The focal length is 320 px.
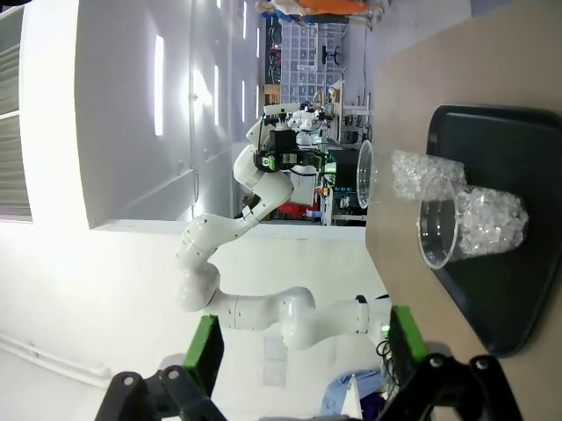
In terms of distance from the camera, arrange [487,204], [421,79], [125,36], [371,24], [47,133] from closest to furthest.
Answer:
[487,204], [421,79], [47,133], [125,36], [371,24]

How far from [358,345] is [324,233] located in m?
0.943

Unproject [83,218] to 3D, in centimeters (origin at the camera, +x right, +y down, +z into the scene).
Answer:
(-136.1, -1.4, 185.4)

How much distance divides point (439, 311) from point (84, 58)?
238.6 cm

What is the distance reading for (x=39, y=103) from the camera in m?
1.607

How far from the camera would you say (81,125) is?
5.744ft

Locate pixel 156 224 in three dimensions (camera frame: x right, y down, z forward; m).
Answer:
(-0.899, 0.023, 2.123)

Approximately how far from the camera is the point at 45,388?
208.6 cm

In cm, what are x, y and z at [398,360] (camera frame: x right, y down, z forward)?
(4.7, 5.6, 11.2)

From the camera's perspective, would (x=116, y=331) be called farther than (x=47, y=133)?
Yes

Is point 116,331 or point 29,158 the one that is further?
point 116,331

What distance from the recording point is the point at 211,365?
11.9 centimetres

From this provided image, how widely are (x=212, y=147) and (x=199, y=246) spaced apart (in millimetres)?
4716

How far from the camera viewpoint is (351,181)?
2928mm

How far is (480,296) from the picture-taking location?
13.35 inches

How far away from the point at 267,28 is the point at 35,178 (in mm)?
6491

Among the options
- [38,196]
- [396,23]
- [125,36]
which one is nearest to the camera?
[38,196]

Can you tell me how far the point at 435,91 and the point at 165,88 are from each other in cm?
327.8

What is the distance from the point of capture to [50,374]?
2.302m

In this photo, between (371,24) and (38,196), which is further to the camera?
(371,24)

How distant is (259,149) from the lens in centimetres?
73.7

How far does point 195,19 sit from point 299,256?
12.360 ft

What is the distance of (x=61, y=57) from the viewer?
5.001ft
